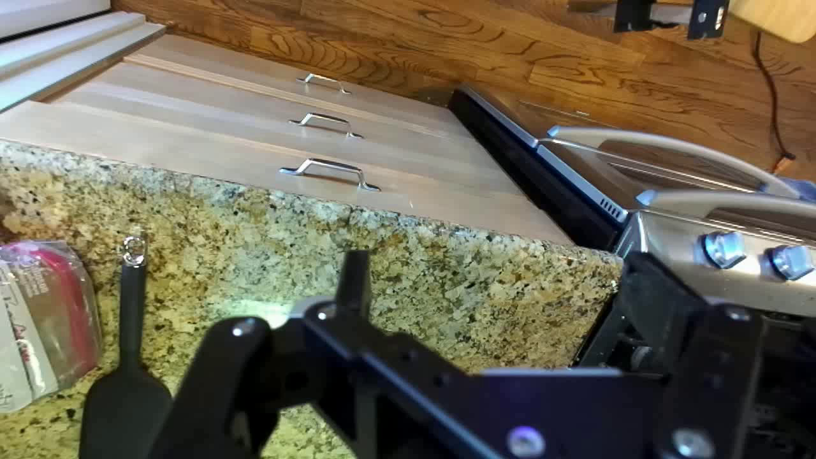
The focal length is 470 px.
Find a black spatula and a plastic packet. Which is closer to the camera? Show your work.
Black spatula: at (130, 318), depth ≈ 51.9 cm
Plastic packet: at (48, 318), depth ≈ 44.8 cm
Depths: 44.8 < 51.9
Answer: plastic packet
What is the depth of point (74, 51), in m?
0.77
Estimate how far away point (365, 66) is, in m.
1.30
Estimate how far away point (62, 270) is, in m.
0.45
